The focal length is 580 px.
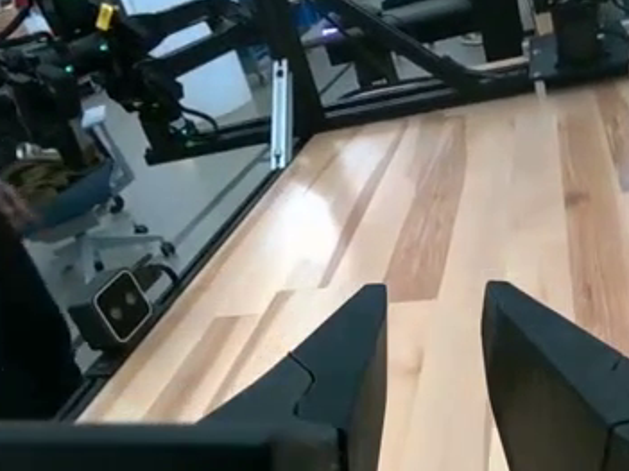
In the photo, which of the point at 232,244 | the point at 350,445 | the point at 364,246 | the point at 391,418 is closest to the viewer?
the point at 350,445

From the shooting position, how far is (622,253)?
0.353m

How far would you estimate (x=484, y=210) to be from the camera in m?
0.460

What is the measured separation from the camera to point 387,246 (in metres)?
0.466

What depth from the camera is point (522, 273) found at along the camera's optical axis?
14.70 inches

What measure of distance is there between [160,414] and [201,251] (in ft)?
0.754

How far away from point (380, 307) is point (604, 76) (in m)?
0.646

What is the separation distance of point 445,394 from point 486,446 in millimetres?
41

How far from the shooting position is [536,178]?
0.472 m

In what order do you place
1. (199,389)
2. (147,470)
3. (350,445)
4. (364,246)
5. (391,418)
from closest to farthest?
1. (147,470)
2. (350,445)
3. (391,418)
4. (199,389)
5. (364,246)

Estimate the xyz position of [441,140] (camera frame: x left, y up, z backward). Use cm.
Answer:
(-14.1, 10.4, -62.0)

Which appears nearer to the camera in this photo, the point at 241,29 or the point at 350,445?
the point at 350,445

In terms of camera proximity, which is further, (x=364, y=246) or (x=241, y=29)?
(x=241, y=29)

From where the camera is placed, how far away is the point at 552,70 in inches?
25.48

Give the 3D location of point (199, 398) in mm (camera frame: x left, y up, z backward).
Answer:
(72, -105, -389)

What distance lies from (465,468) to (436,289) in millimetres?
145

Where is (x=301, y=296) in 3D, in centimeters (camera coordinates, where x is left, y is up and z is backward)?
(0.8, -4.6, -44.9)

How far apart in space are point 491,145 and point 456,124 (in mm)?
93

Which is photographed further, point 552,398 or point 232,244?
point 232,244

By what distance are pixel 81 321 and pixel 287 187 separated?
0.281 m

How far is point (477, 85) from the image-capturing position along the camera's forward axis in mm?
709

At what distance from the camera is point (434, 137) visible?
634mm

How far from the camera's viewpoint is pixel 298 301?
0.446 meters
